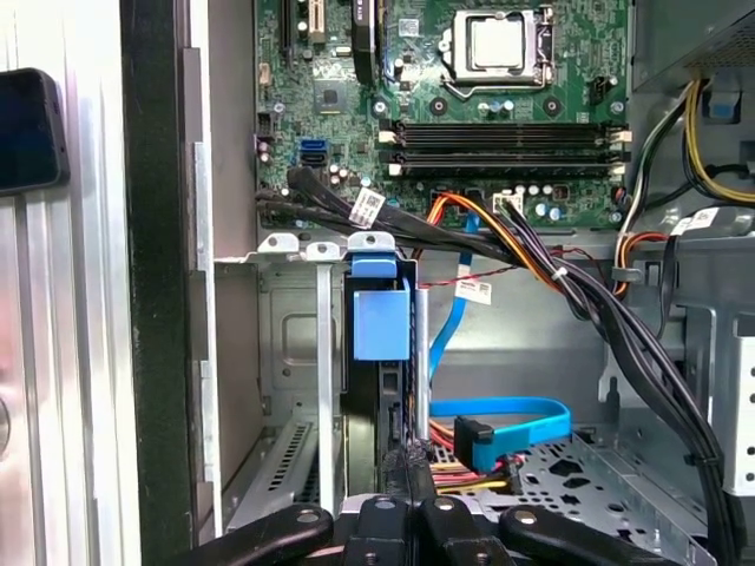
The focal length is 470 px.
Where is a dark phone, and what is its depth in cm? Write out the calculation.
Location: (32, 140)
Edge pixels: (34, 68), (34, 188)
Apparent size = 188 - 68 = 120 px
Real size ≈ 7.9 cm
Distance = focal length × real size / apparent size = 470 × 7.9 / 120 = 30.9 cm
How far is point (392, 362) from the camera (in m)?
0.179
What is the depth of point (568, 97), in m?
0.305
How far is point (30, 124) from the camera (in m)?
0.310
